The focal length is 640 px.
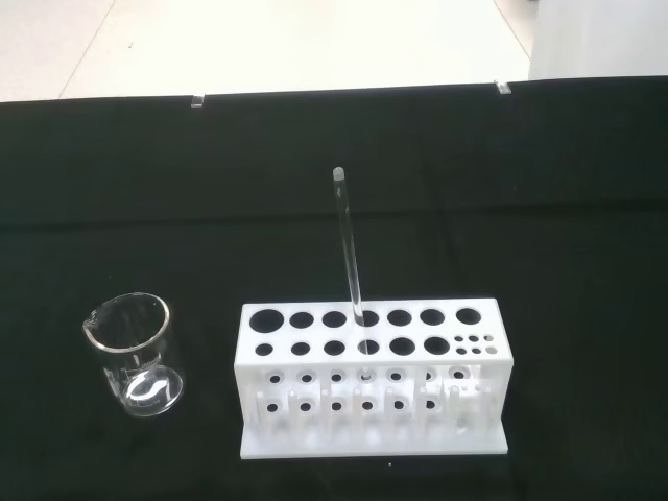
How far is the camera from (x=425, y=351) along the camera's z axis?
0.524 m

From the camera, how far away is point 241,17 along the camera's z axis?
3.021 meters

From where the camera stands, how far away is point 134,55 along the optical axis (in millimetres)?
2749

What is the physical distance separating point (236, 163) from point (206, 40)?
215.4 centimetres

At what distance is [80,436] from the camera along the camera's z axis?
1.882ft

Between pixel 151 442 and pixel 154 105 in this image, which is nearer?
pixel 151 442

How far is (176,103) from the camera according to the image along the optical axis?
1.030 metres

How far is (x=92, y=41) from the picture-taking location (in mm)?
2864

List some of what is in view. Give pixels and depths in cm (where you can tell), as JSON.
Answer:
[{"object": "rod", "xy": [347, 252], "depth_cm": 49.6}, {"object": "rack", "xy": [371, 379], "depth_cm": 53.1}, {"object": "beaker", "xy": [137, 354]}]

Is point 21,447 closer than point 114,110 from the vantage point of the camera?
Yes

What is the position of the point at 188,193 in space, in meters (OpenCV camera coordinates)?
(-0.197, -0.076, 0.846)

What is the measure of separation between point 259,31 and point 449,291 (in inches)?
97.47

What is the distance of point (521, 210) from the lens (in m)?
0.808

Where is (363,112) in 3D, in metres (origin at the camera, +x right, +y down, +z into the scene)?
(0.042, -0.219, 1.003)

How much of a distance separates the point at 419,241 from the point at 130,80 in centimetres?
214.6

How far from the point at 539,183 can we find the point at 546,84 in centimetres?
28.8

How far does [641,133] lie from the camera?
0.939 meters

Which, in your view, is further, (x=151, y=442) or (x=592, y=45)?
(x=592, y=45)
